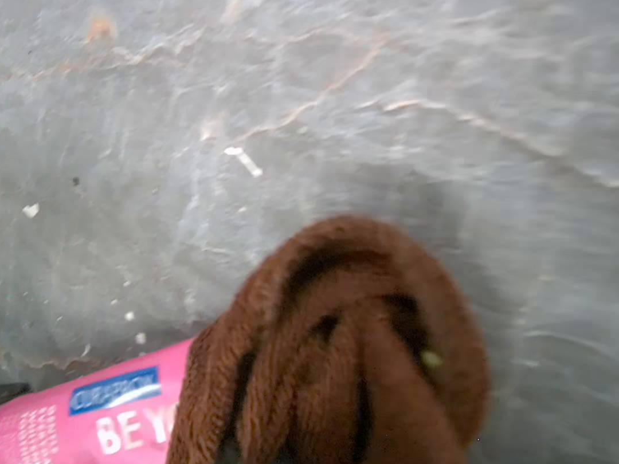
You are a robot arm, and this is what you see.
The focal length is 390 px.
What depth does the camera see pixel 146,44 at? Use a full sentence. Pixel 146,44 appears at a camera distance of 14.4 cm.
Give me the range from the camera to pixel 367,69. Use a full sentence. The photo places pixel 367,69 at a depth of 11.1 cm.
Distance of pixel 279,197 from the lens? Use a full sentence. Pixel 279,197 appears at a camera distance of 11.7 cm.
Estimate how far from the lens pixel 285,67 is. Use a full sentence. The depth of pixel 285,67 is 12.0 cm.
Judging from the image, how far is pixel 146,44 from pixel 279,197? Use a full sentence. In the real scene, pixel 146,44 and pixel 279,197 are separated by 8.6 cm, point to point.
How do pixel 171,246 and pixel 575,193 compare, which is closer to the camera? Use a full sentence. Looking at pixel 171,246 and pixel 575,193, the camera sits closer to pixel 575,193.
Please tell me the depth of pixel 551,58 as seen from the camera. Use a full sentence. The camera's distance to pixel 551,58 comes out to 9.5 cm.
